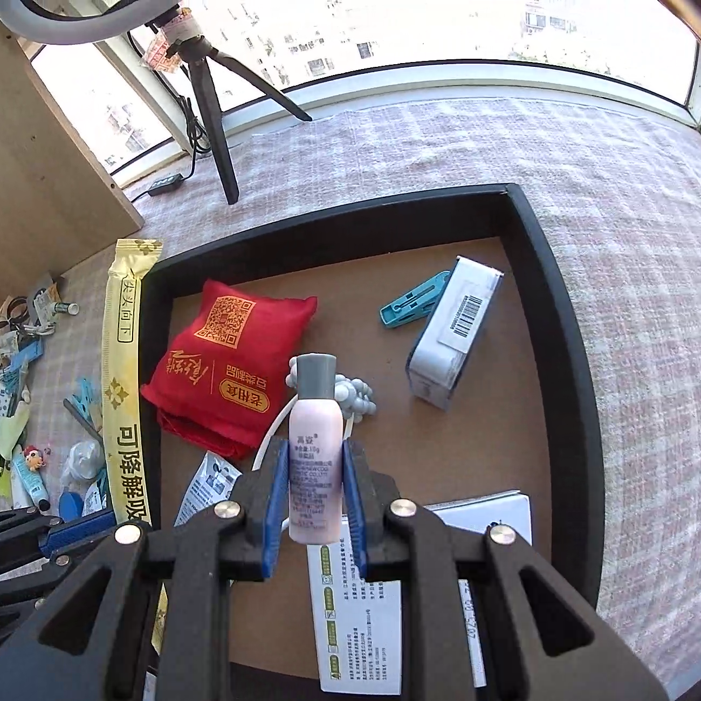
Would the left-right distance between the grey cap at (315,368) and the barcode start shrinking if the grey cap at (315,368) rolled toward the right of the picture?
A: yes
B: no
A
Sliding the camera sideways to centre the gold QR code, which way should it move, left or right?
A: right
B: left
B
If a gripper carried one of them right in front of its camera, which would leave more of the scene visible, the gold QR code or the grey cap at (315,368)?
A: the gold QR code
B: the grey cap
B
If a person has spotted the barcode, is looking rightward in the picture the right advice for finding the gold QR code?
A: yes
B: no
B
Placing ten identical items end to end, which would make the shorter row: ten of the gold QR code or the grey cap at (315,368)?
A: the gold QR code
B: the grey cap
B
